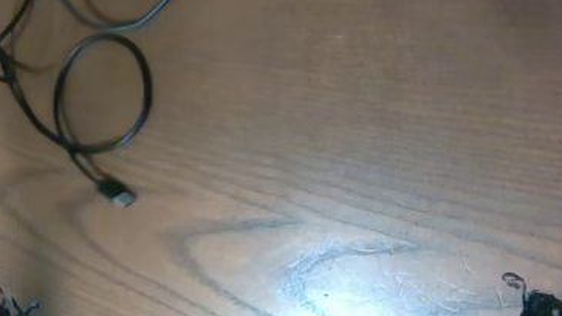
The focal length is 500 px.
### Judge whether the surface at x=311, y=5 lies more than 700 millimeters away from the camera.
No

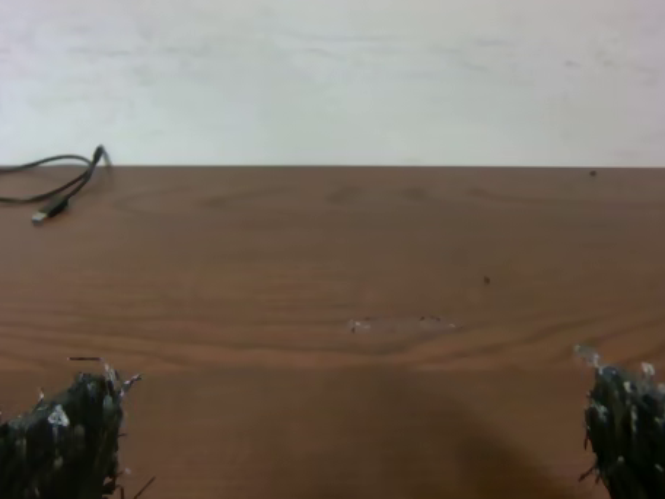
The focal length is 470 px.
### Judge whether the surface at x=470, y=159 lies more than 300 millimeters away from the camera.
Yes

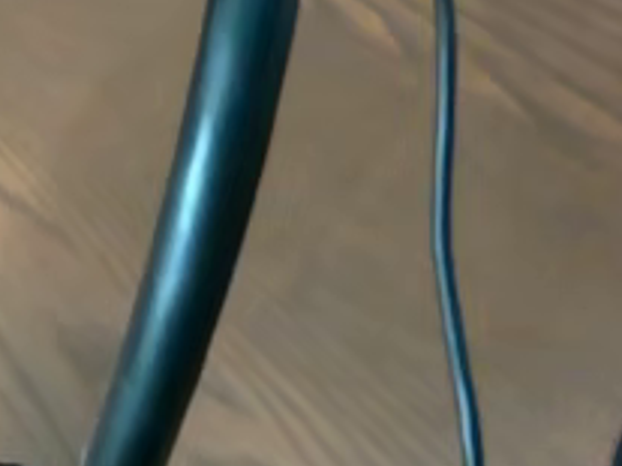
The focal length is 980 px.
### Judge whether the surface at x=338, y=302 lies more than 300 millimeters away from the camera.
Yes

